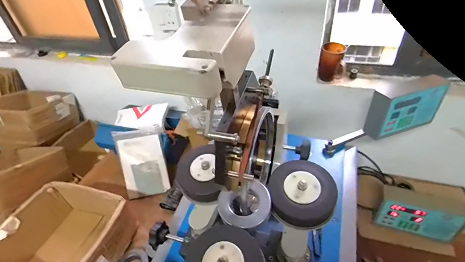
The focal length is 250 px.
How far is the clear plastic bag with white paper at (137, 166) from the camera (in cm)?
104.6
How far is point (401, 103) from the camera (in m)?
0.736
